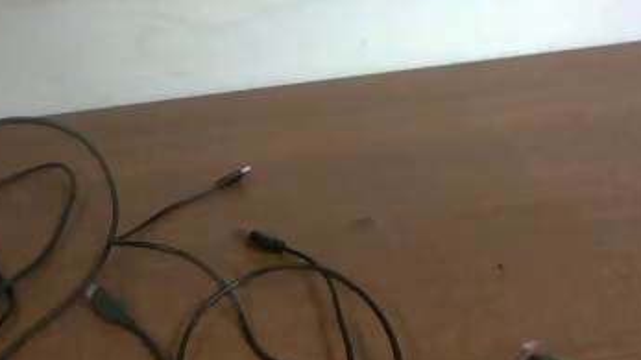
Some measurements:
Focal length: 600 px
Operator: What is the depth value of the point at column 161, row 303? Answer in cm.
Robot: 35.1 cm.
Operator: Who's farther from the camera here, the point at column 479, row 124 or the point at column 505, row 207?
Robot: The point at column 479, row 124.
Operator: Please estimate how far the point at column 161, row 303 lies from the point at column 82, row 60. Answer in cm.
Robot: 32.9 cm.
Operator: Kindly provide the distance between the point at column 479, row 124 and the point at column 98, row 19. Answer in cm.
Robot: 36.5 cm.
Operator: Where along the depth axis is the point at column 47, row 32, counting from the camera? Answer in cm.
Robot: 55.4 cm.
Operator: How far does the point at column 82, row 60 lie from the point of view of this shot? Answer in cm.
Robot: 57.4 cm.
